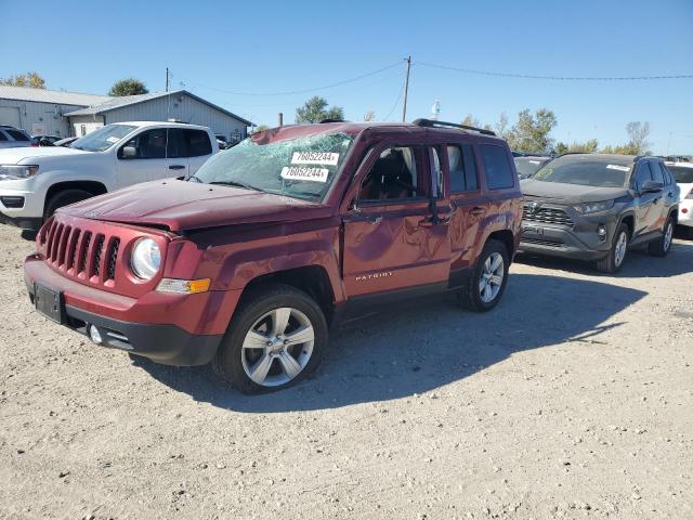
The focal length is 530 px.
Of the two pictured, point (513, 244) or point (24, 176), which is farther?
point (24, 176)

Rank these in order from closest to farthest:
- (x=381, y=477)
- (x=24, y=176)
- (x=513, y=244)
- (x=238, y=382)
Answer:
(x=381, y=477) → (x=238, y=382) → (x=513, y=244) → (x=24, y=176)

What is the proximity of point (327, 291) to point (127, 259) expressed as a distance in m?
1.38

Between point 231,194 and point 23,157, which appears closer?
point 231,194

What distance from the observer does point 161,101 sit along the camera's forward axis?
1390 inches

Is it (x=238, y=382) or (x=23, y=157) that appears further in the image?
(x=23, y=157)

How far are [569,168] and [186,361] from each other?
26.3ft

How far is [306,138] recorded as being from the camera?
14.4ft

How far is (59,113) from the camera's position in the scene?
39.2m

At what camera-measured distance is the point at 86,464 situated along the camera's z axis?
9.11 ft

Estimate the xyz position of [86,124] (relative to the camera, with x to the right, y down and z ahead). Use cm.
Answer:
(-1803, -941, 3697)

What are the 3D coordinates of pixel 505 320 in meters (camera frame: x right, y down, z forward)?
(1.65, 0.63, 5.57)

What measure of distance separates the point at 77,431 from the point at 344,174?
7.87ft

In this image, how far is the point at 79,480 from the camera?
264cm

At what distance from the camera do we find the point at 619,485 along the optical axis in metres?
2.82

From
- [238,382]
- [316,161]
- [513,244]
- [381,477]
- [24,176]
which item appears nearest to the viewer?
[381,477]

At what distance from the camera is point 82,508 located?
2.45 meters

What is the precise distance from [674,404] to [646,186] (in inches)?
215

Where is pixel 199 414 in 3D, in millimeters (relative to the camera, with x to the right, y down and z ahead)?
(-917, 965, 3338)

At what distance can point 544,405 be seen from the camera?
370 cm

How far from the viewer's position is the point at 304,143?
4332mm

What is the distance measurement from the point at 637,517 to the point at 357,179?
267 cm

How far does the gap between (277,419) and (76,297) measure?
143 centimetres
